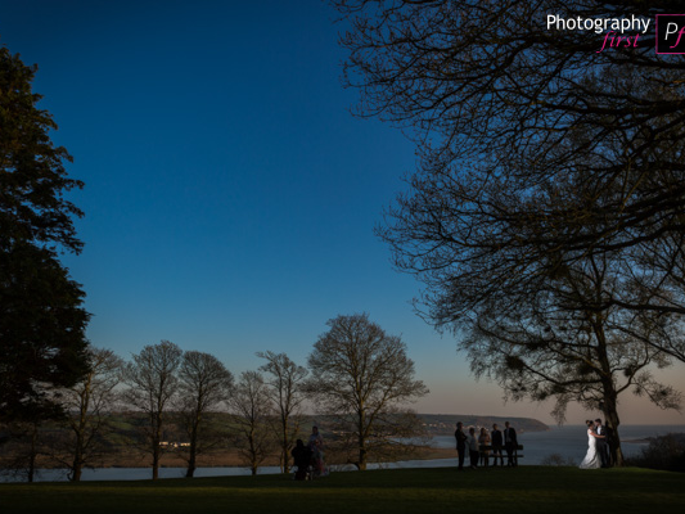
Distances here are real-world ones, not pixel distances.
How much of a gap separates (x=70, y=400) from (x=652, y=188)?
38.6 meters

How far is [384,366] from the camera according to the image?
35.3 m

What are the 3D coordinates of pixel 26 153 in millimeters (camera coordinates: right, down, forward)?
(-10867, -3559, 17447)

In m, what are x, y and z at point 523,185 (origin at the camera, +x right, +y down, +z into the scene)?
(2.84, -1.12, 7.73)

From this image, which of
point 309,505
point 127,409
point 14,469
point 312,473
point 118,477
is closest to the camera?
point 309,505

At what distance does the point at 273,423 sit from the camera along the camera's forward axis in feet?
153

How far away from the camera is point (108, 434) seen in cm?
3800

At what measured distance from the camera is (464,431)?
70.4 ft

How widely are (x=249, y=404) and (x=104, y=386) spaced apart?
14122mm

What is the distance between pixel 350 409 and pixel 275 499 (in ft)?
79.5

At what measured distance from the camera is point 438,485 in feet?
45.4

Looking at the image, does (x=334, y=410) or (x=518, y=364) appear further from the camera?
(x=334, y=410)

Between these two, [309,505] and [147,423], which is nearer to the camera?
[309,505]

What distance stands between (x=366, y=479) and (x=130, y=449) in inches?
1214

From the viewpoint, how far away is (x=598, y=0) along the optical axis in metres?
6.15

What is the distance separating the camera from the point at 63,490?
1501cm

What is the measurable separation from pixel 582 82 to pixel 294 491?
1168 centimetres

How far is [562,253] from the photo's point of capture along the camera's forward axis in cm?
729

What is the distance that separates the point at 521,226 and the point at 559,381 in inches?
742

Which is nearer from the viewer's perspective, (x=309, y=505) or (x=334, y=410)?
(x=309, y=505)

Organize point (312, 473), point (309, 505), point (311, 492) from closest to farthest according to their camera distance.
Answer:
point (309, 505)
point (311, 492)
point (312, 473)

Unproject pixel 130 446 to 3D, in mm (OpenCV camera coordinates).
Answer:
(-16937, 15166, 40325)

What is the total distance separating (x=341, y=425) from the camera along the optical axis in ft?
114
